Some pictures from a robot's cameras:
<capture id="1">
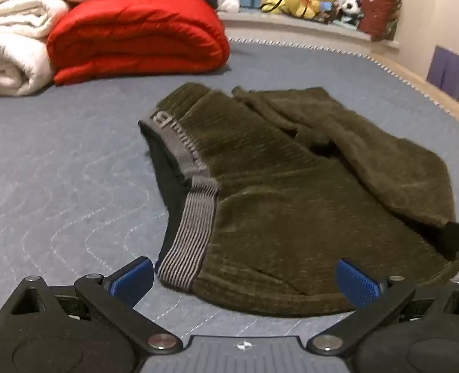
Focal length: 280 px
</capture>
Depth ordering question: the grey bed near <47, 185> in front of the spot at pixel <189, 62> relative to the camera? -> Yes
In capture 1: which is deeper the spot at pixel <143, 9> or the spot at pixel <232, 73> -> The spot at pixel <232, 73>
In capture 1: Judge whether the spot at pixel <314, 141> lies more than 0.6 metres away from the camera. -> No
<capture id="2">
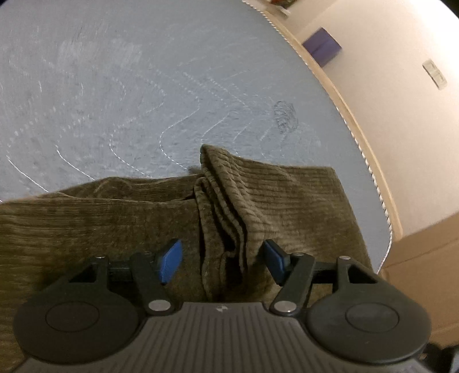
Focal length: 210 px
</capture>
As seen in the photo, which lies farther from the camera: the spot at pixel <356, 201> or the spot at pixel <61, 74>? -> The spot at pixel <356, 201>
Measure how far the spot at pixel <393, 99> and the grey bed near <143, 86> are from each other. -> 1.359 metres
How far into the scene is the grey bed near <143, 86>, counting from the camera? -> 0.216 metres
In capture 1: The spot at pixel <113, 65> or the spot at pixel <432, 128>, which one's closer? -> The spot at pixel <432, 128>
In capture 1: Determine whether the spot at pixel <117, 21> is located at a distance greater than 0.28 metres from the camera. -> Yes
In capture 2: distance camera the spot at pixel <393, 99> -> 0.872 metres
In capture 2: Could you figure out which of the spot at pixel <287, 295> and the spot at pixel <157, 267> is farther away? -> The spot at pixel <157, 267>
